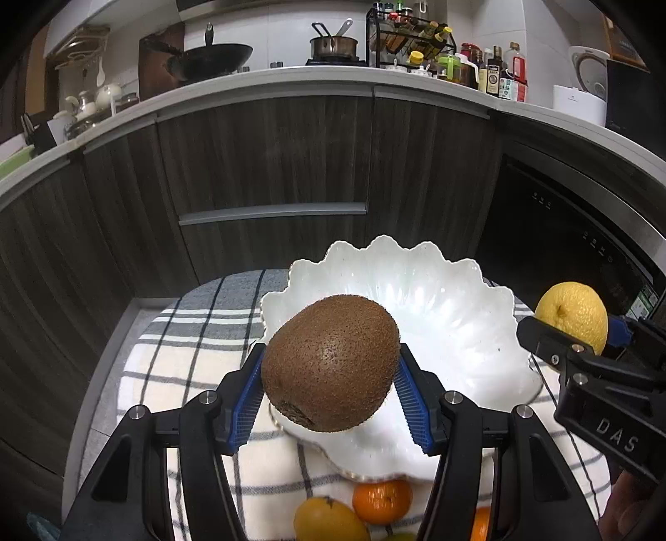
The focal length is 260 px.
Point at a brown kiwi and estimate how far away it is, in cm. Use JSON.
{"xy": [329, 365], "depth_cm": 8.0}
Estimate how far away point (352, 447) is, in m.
0.18
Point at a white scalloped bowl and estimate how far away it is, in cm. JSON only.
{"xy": [456, 323], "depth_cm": 29.1}
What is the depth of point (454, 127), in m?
0.56
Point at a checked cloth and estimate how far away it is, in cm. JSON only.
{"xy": [204, 335], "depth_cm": 29.5}
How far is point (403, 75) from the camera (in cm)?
45.5
